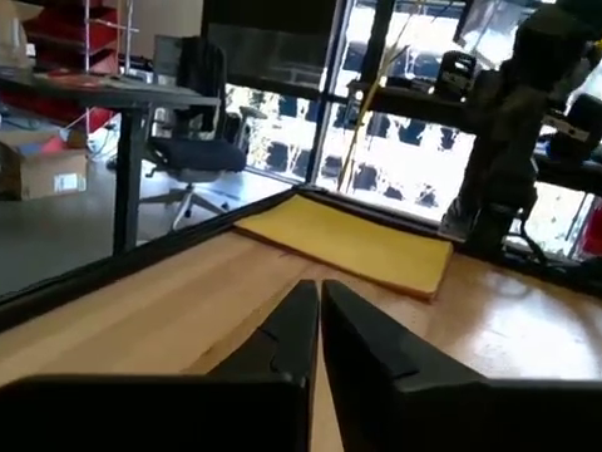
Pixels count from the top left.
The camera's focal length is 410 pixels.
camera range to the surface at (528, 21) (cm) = 42.0
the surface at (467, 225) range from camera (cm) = 73.9
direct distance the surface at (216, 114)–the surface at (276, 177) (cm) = 104.6
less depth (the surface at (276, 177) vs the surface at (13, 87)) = surface at (13, 87)
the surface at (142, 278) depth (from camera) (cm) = 45.2
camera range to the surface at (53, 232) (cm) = 233.1
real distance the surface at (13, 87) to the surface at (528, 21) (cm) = 132.3
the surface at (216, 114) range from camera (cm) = 252.9
